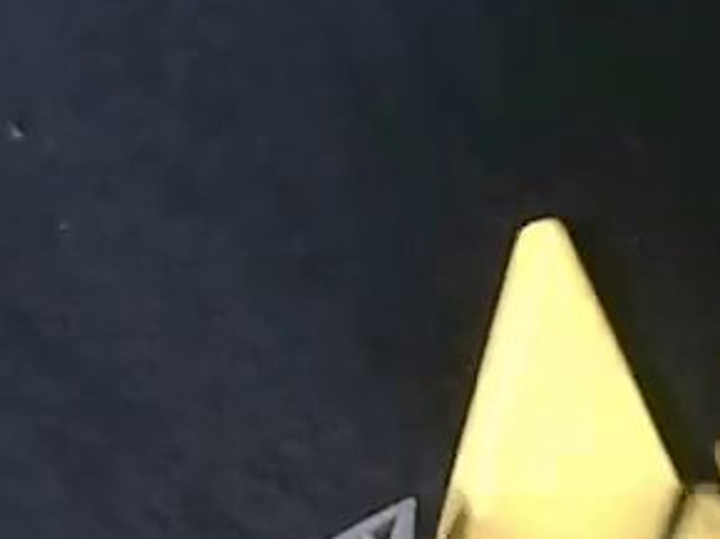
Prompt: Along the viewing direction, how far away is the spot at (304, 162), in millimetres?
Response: Looks like 117mm.

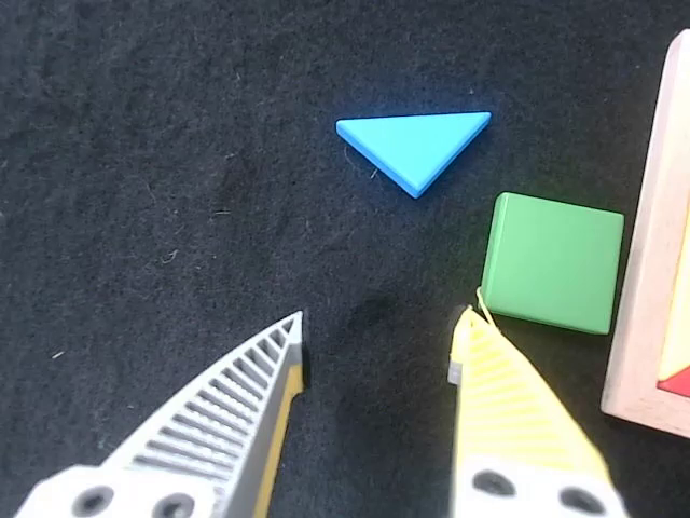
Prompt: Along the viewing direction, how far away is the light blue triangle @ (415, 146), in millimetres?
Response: Looks like 151mm.

